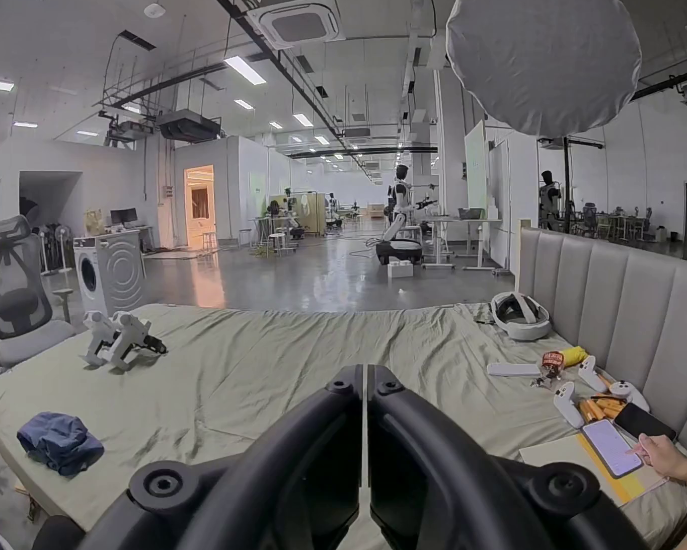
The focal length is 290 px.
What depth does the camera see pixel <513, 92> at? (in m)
0.90
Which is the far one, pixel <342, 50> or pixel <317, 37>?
pixel <342, 50>
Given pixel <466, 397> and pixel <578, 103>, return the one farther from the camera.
pixel <578, 103>
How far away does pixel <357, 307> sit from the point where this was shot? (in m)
2.81
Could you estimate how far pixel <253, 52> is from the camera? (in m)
4.08
